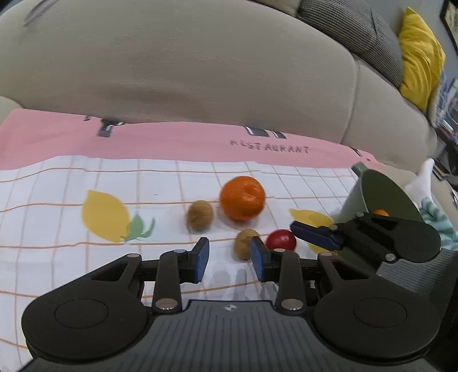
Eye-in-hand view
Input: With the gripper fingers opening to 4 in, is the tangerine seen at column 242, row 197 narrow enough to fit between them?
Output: yes
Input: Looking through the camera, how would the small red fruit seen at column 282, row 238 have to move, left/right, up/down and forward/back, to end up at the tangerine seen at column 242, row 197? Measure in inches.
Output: left by 1.5, up by 1.6 and forward by 0.3
